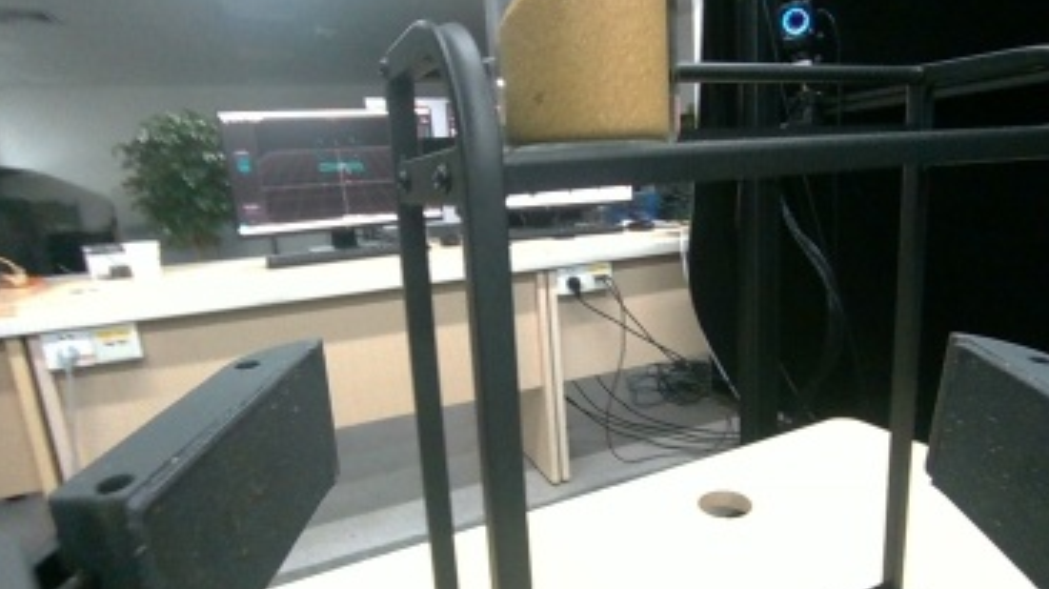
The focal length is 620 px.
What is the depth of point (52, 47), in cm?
335.6
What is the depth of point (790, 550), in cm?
37.7
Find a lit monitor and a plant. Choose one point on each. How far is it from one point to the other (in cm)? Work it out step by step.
Lit monitor: pixel (324, 167), depth ≈ 158.2 cm
Plant: pixel (181, 172), depth ≈ 289.5 cm
Offset in the image plane ≈ 125.0 cm
Depth offset = 289.5 − 158.2 = 131.3 cm
Distance = √(offset in the image plane² + depth offset²) = √(125.0² + 131.3²) = 181.3 cm
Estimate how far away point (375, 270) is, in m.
1.363
